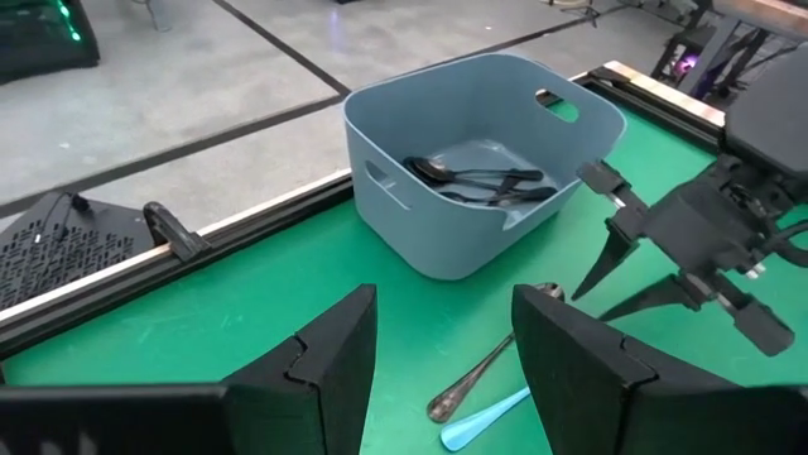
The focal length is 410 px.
The fingertips would draw level with the blue handle near (x=458, y=434) after a forward move of 12.9 cm.
Counting only the direction the gripper points, the grey-blue bin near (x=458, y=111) is ahead of the jaw tips by 42.0 cm.
I need to move sideways to line up with the blue handle near (x=458, y=434), and the move is 2.6 cm right.
For the jaws to point directly at the blue handle near (x=458, y=434), the camera frame direction is down.
